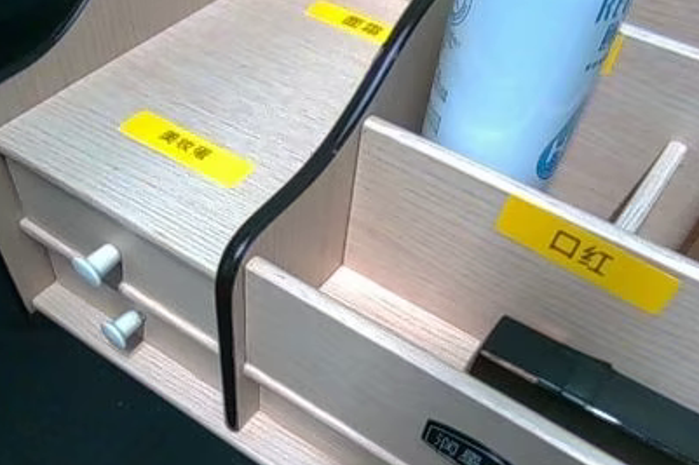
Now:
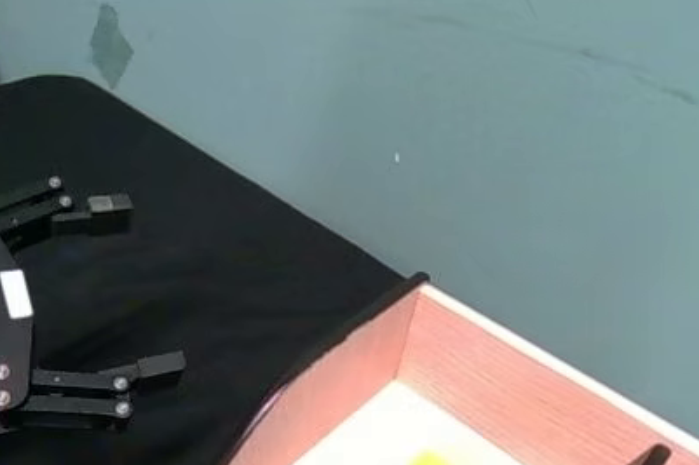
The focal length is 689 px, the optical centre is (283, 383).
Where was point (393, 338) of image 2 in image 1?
out of view
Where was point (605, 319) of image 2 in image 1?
out of view
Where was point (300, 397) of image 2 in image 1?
out of view
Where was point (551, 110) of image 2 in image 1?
out of view
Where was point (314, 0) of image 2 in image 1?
out of view
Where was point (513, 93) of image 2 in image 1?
out of view
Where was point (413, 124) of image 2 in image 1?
out of view
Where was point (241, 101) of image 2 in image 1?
out of view
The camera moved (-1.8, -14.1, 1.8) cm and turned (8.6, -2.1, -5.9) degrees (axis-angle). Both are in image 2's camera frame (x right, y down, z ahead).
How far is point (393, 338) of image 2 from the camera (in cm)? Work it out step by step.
In image 1: out of view, so can't triangulate
Depth ≈ 28.3 cm
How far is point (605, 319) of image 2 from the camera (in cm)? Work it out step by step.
In image 1: out of view, so can't triangulate
Depth ≈ 41.1 cm
